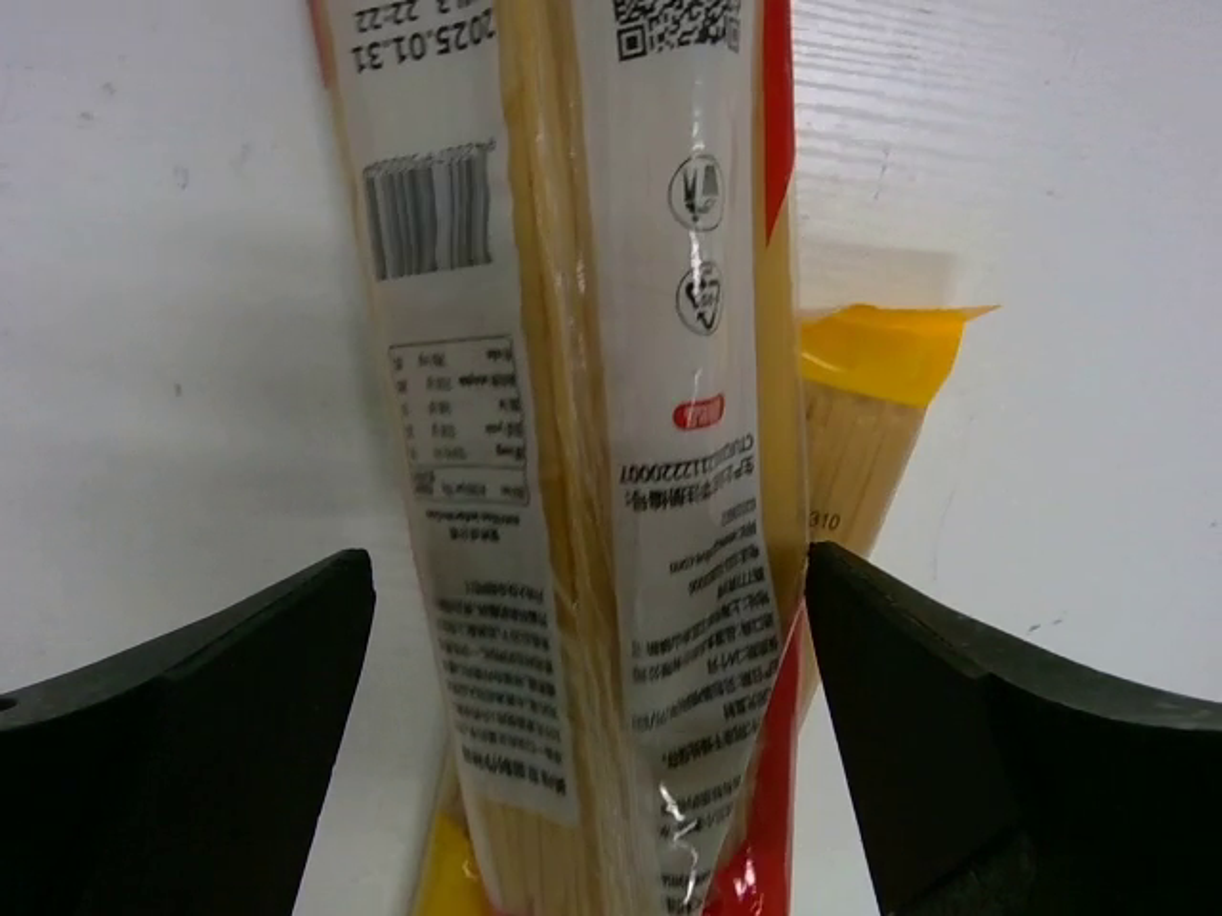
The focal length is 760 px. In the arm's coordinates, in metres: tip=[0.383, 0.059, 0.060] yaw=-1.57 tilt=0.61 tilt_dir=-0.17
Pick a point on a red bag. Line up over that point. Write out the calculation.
Red bag: pixel (640, 325)
Going straight down, the gripper lands at: (588, 561)
Error right in the image ≈ 0.008 m
Error up in the image ≈ 0.047 m
Image right, in the arm's axes = (cos(yaw), sin(yaw)) = (cos(-1.57), sin(-1.57)) = (0.001, -1.000)
Image up, in the arm's axes = (-sin(yaw), cos(yaw)) = (1.000, 0.001)
Move = error right × image right + error up × image up = 0.008 × (0.001, -1.000) + 0.047 × (1.000, 0.001) = (0.047, -0.008) m
New position = tip + move = (0.383, 0.059) + (0.047, -0.008) = (0.430, 0.051) m
Length of the move = √(0.047² + (-0.008)²) = 0.048 m
Lined up before the move (within 0.02 m)? 0.048 ≥ 0.02, so no
